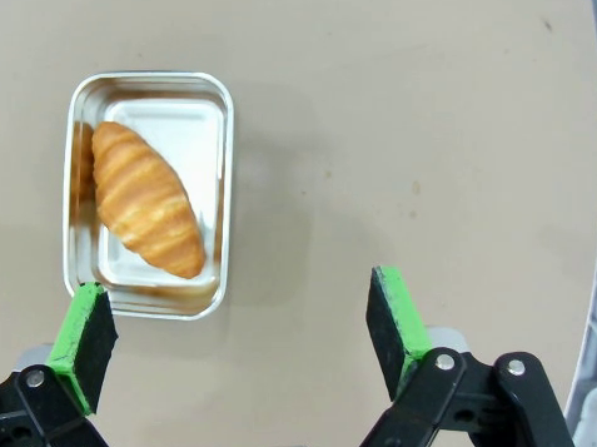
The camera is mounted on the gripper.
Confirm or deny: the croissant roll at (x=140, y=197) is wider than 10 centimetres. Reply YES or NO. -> NO
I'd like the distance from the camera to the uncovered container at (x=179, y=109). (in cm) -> Approximately 38.5 centimetres.
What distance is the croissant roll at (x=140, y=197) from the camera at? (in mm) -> Close to 347 millimetres.
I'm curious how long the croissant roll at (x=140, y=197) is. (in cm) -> I make the croissant roll at (x=140, y=197) about 12.9 centimetres.
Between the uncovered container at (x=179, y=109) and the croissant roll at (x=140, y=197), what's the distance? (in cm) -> Around 8.7 centimetres, point to point.
